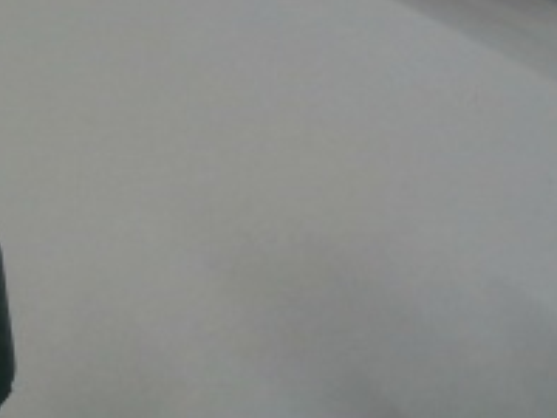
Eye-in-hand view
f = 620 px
Could you tell me how far apart the spot at column 69, row 331 and the spot at column 233, row 303 really are? Tell me briefly.
=> Just about 1.5 inches.
Could you tell me how far apart the spot at column 385, row 405 and the spot at column 97, row 244 really are? Tell me briefly.
=> Just about 3.2 inches.
Could you tell me how far apart the spot at column 193, row 218 and the spot at column 267, row 55 really are? Tell me briefly.
=> Just about 3.0 inches.
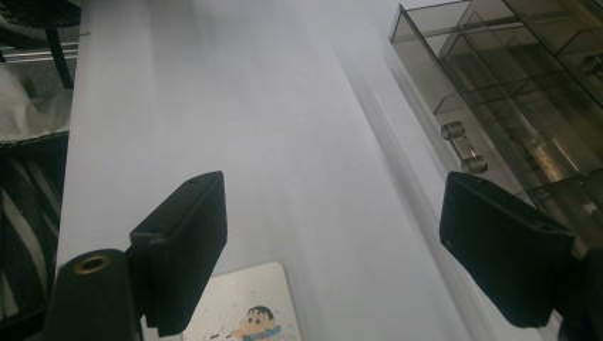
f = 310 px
Could you tell me how far apart the spot at column 553, row 296 and the spot at column 222, row 255 really are? Tell me briefly.
=> Just about 6.1 inches.
Could you tell me how far apart the spot at column 199, row 306 and the spot at column 134, row 253 really are? Tell me briefly.
=> Just about 4.5 inches.
Could you tell me how far apart the spot at column 157, row 114 and the spot at column 316, row 309 really are? Tell me briefly.
=> Just about 6.8 inches.
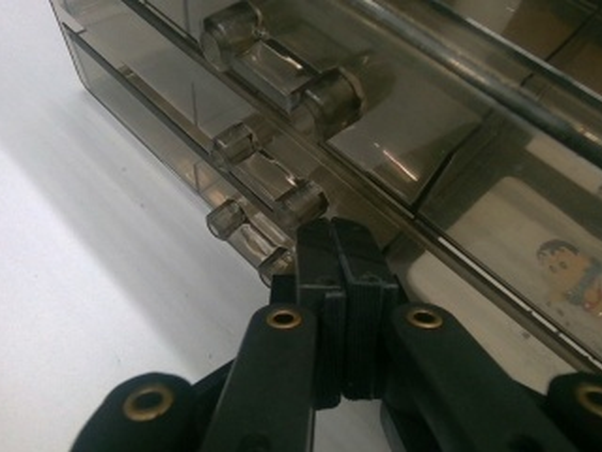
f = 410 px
Could you tell me how far apart the spot at column 458, row 87 and the spot at column 190, row 93 really are? Tell me briefly.
=> Just about 3.2 inches.
Could you tell me how far apart the spot at column 111, row 311 and the spot at column 145, row 257 really are? Tell me briefly.
=> Just about 0.9 inches.
Could you tell me how far apart the spot at column 350, row 275 and the spot at column 196, row 42 really are? Tell me briefly.
=> Just about 2.8 inches.
